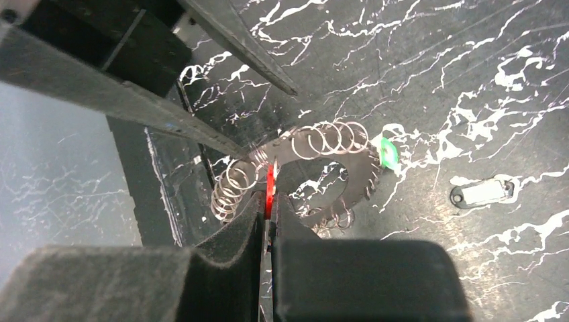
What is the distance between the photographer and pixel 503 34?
276 millimetres

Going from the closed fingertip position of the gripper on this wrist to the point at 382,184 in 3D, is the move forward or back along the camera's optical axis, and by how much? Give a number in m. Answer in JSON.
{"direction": "forward", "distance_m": 0.141}

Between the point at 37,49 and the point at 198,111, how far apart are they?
10.59 inches

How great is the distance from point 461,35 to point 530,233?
19.5cm

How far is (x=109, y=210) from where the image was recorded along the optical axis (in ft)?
1.316

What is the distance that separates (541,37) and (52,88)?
0.373 metres

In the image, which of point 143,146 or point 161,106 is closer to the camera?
point 161,106

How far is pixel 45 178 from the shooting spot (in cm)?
45.7

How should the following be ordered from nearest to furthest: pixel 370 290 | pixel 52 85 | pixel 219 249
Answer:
pixel 370 290
pixel 219 249
pixel 52 85

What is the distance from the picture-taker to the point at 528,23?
270 mm

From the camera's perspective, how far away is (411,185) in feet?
0.926

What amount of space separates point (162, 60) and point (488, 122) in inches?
11.08

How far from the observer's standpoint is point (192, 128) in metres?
0.153

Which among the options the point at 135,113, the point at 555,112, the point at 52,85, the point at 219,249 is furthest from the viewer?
the point at 555,112

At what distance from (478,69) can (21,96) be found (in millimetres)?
691

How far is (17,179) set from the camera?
47.9 cm

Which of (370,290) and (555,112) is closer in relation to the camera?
(370,290)

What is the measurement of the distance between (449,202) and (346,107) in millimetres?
137

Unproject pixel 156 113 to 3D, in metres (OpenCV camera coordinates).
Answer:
(-0.064, -0.025, 0.145)

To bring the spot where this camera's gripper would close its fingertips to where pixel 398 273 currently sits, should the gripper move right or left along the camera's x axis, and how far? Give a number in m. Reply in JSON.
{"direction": "right", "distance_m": 0.020}

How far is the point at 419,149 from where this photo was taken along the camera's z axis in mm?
285

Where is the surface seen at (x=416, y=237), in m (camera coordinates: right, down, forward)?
(0.124, 0.069, 0.274)

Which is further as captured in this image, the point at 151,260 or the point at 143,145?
the point at 143,145

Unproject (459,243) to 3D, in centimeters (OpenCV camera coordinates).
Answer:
(15.9, 7.3, 26.2)

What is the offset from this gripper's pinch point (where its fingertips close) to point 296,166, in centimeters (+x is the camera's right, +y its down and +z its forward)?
(2.1, -1.5, 17.4)

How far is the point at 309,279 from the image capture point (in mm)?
31

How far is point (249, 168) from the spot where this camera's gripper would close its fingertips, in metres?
0.033
